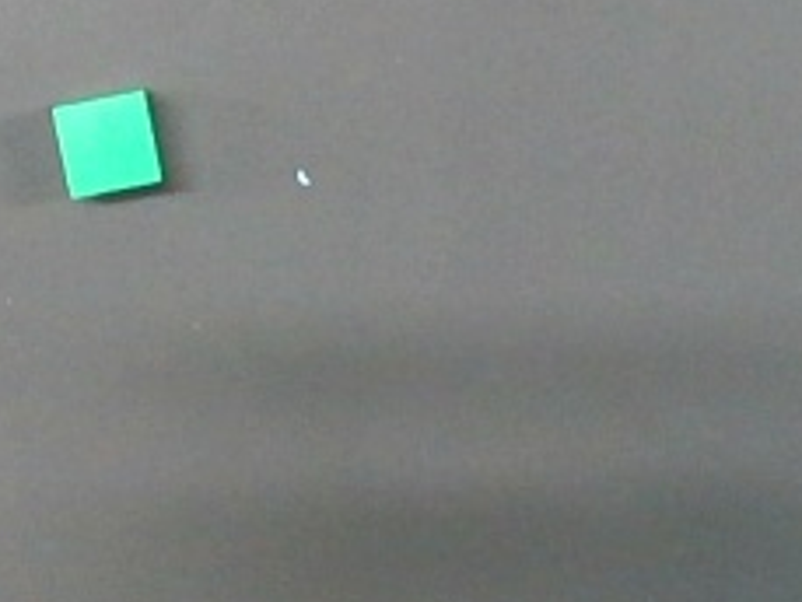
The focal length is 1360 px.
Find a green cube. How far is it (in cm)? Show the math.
Pixel: (106, 134)
Endpoints: (98, 96), (117, 192)
Apparent span = √((117 − 98)² + (192 − 96)²) = 98 px
Actual span ≈ 3.8 cm
Distance = focal length × actual span / apparent span = 1360 × 3.8 / 98 = 52.7 cm
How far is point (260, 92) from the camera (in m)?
0.544
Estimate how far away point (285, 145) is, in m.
0.548
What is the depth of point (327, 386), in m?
0.566
